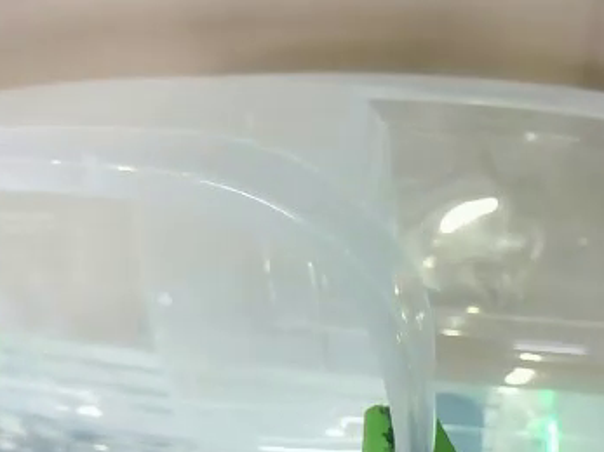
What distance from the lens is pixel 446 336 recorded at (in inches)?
14.91

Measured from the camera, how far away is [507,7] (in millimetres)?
293

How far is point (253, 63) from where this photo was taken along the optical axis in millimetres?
337

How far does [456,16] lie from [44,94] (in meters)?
0.248

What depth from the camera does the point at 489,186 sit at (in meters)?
0.332

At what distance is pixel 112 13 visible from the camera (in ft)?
1.123

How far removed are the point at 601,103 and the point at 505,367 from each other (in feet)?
0.697

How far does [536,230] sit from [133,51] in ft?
0.825

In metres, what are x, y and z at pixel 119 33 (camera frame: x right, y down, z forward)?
(-0.107, -0.112, 0.347)

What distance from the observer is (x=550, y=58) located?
0.977 ft

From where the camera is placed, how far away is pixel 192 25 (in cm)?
33.6

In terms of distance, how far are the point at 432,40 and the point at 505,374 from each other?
8.27 inches

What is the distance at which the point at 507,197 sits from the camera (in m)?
0.332

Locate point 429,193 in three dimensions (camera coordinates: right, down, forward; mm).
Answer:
(69, -18, 342)

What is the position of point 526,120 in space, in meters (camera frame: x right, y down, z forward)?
(0.115, -0.057, 0.312)

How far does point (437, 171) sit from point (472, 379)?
0.139 metres

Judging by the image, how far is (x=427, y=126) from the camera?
1.069ft
